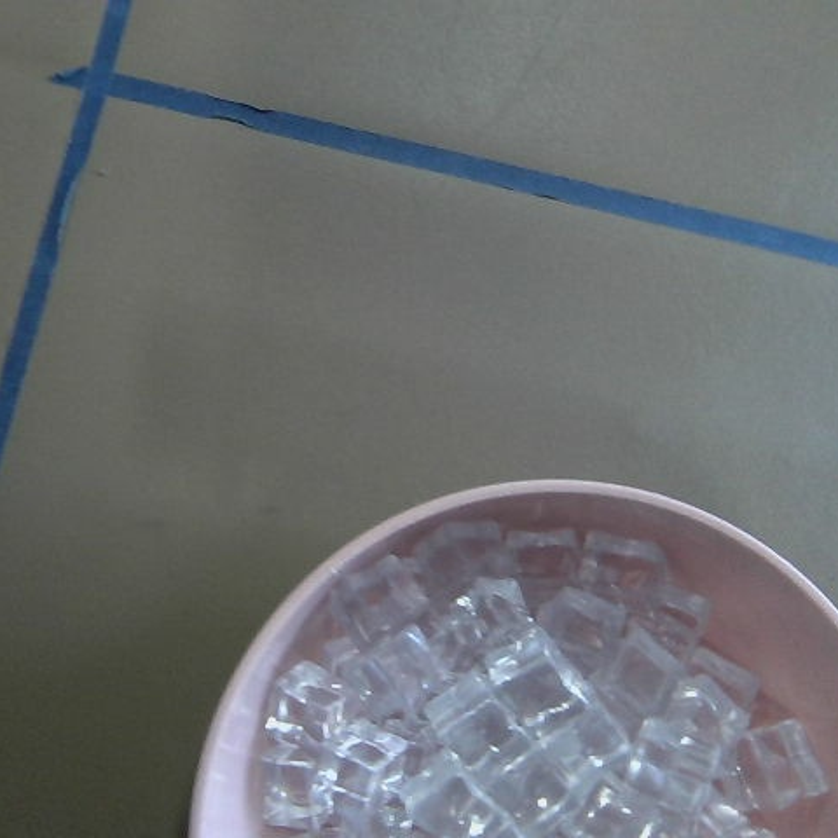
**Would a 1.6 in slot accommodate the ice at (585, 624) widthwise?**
yes

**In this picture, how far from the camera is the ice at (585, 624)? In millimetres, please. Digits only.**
269

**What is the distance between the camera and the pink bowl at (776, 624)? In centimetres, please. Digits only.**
24.7

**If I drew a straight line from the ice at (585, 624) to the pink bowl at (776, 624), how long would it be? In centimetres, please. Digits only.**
5.6

